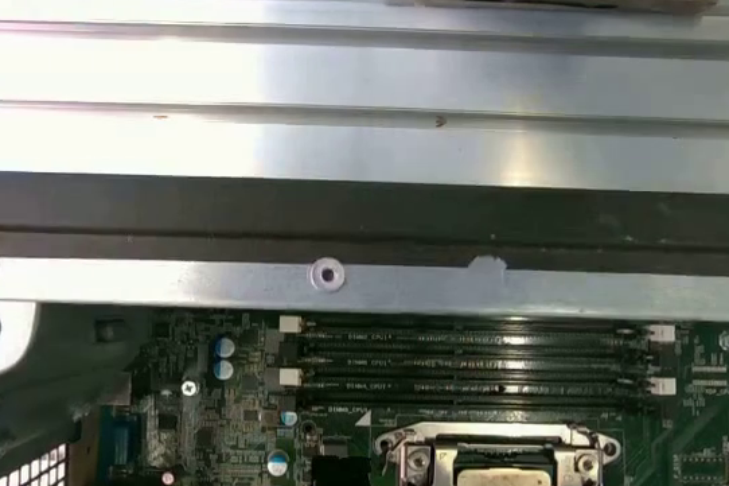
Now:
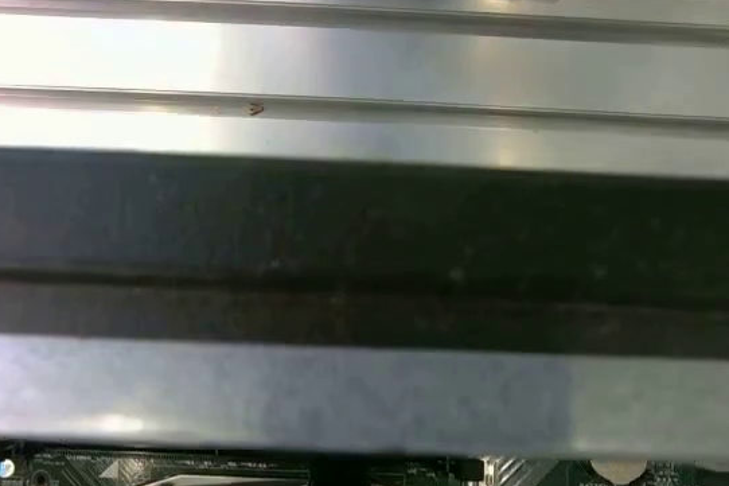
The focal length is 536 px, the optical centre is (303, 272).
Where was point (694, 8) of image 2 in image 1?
out of view
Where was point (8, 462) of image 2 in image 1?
[291, 413]
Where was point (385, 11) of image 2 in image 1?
[551, 37]
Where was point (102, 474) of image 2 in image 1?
[358, 422]
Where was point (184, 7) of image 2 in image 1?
[383, 35]
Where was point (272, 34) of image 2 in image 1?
[457, 58]
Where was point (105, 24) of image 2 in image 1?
[316, 50]
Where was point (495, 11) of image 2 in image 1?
[644, 36]
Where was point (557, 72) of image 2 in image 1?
[696, 87]
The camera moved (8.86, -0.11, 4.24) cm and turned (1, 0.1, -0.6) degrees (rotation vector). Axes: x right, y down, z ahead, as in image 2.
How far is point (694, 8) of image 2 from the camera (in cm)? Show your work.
Same point in image 1: out of view, so can't triangulate
Depth ≈ 22.1 cm
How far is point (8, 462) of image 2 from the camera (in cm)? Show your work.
Same point in image 1: (291, 413)
Lens distortion: small
Corrected for the turn = (291, 413) rotated by (-1, -0.1, 0.6) degrees = (288, 423)
Parallax in x = 288 - 8 = 280 px
Pixels from centre = 288 - 303 = -15 px
Depth = (focal length × move right - pixels from centre × move ahead) / parallax = (536 × 8.86 - (-15) × 4.24) / 280 = (4748.96 - (-63.6)) / 280 = 4812.56 / 280 = 17.2 cm
